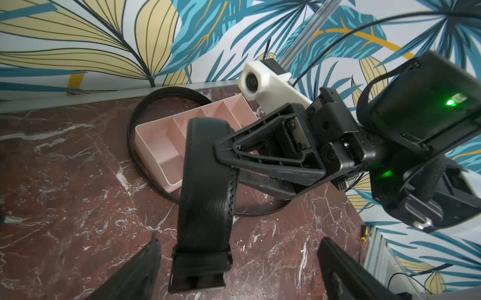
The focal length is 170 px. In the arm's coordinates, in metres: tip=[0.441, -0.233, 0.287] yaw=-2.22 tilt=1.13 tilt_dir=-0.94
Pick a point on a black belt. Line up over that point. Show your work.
Black belt: at (201, 254)
Where the gripper would land: (222, 247)
Offset right in the image ≈ -0.012 m
Offset up in the image ≈ -0.004 m
Image right, in the arm's axes = (cos(yaw), sin(yaw)) = (cos(-2.22), sin(-2.22)) = (-0.605, -0.797)
Image up, in the arm's axes = (-sin(yaw), cos(yaw)) = (0.797, -0.605)
Move = offset right × image right + offset up × image up = -0.012 × (-0.605, -0.797) + (-0.004) × (0.797, -0.605) = (0.004, 0.012) m
Target = tip + move = (0.441, -0.233) + (0.004, 0.012) = (0.445, -0.221) m
Distance to move = √(0.004² + 0.012²) = 0.013 m
Lined up already (within 0.02 m)? 0.013 < 0.02, so yes
